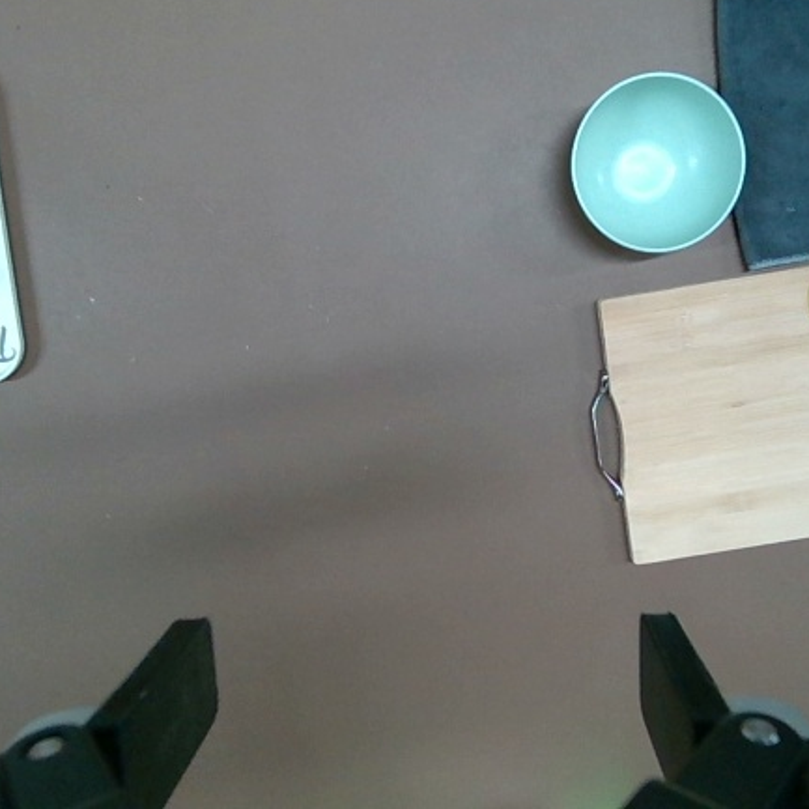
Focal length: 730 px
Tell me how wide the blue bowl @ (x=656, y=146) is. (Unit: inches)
5.2
